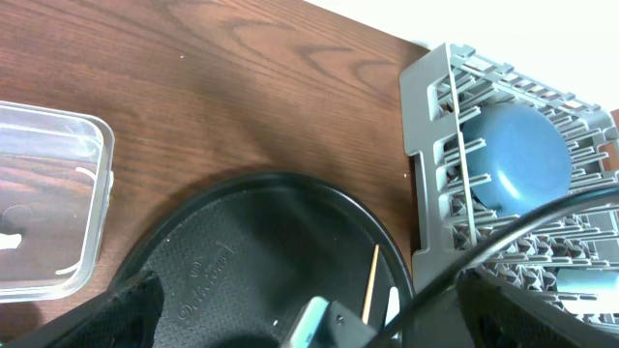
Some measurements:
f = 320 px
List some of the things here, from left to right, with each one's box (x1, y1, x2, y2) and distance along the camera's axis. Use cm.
- clear plastic container: [0, 102, 114, 303], 29.8 cm
- black round tray: [110, 173, 412, 347], 34.9 cm
- wooden chopstick: [362, 245, 379, 325], 40.1 cm
- gray dish rack: [400, 44, 619, 308], 46.4 cm
- blue bowl: [462, 104, 572, 216], 46.5 cm

